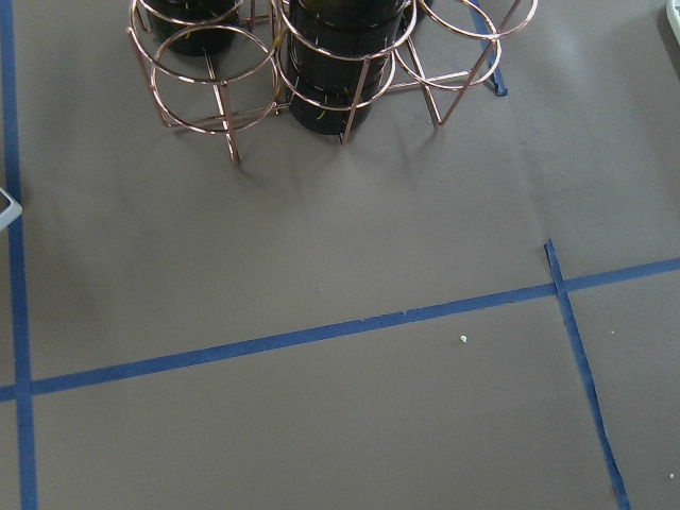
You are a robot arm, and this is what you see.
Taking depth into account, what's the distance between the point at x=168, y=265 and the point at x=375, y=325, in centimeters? 15.9 cm
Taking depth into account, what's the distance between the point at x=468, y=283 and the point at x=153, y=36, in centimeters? 32.4 cm
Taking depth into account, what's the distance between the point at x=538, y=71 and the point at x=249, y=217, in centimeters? 29.8 cm
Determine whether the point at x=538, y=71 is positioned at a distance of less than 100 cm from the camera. Yes
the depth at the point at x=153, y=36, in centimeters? 40.4 cm
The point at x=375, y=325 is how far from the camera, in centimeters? 37.3 cm
